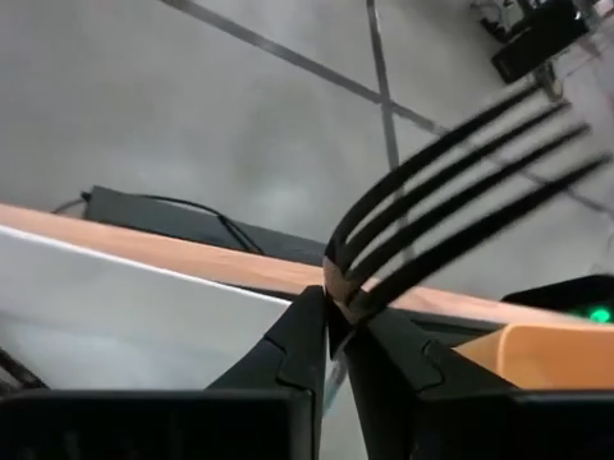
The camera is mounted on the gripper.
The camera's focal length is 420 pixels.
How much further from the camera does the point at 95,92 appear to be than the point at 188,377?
992 mm.
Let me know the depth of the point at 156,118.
1263 mm.
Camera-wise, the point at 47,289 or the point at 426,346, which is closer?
The point at 426,346.
